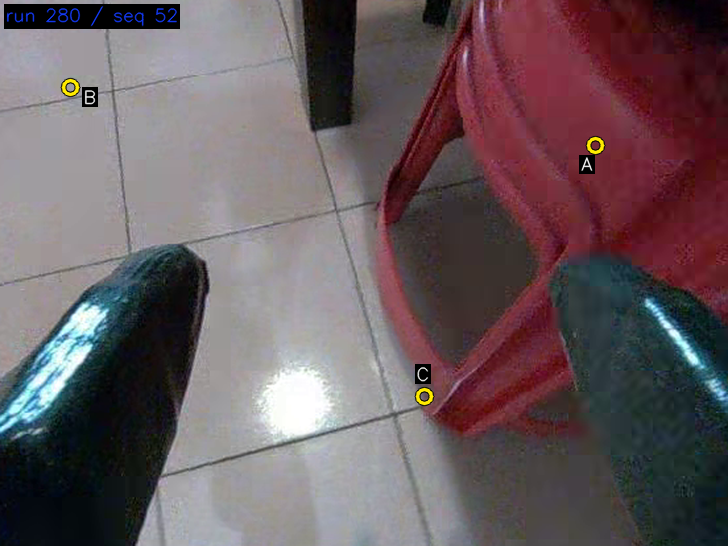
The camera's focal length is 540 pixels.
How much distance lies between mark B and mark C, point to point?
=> 737 millimeters
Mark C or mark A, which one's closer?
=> Mark A
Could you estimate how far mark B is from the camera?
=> 855 millimeters
